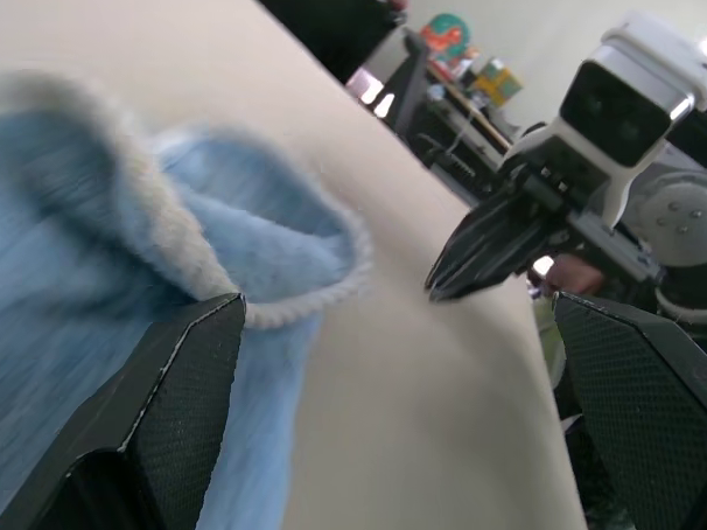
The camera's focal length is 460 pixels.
(1) Tell me by how much the spot at pixel (658, 225) is farther from the camera than the spot at pixel (148, 381). Round it.
Solution: About 20 centimetres.
(2) Can you measure the spot at pixel (658, 225) to the spot at pixel (554, 239)? Round it.
Solution: About 11 centimetres.
(3) From where this photo was taken, how far away is the spot at pixel (699, 63)? Round it.
Solution: About 16 centimetres.
(4) Tell me the distance between the spot at pixel (699, 63) and the spot at pixel (152, 425). Round it.
Solution: About 20 centimetres.
(5) Find which of the spot at pixel (623, 274) and the spot at pixel (152, 425) lies farther from the camera.
Solution: The spot at pixel (623, 274).
(6) Give an estimate of the distance between the spot at pixel (623, 274) and the spot at pixel (148, 381). Round it.
Solution: About 20 centimetres.
(7) From the camera, how far is the spot at pixel (554, 239)? Round it.
Solution: About 20 centimetres.
